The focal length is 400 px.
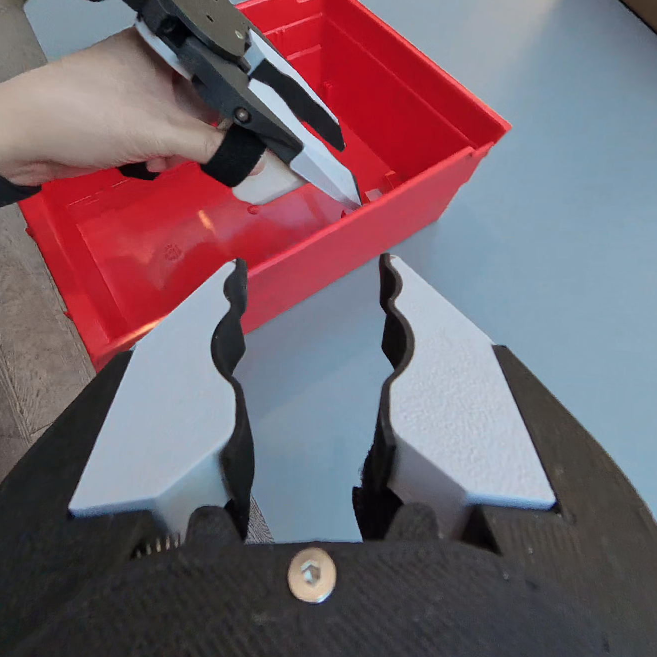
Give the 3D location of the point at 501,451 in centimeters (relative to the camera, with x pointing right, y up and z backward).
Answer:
(3.0, -2.1, -7.2)

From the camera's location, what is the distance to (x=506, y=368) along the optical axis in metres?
0.089

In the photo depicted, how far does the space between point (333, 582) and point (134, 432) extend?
0.142ft

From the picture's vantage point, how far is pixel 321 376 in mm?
290

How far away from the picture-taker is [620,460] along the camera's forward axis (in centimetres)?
28.1

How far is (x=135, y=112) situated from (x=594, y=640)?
23.6 centimetres

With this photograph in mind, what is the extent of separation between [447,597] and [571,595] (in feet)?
0.057

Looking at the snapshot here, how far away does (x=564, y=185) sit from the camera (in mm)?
371

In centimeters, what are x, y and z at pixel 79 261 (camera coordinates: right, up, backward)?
(-17.6, 4.9, -27.5)

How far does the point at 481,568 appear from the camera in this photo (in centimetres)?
5.4

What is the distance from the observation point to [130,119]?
0.618 feet

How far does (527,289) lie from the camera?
12.85 inches

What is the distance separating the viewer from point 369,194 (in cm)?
34.7

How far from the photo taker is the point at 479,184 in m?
0.365

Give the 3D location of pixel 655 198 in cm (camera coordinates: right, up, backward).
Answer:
(30.0, 12.3, -37.0)
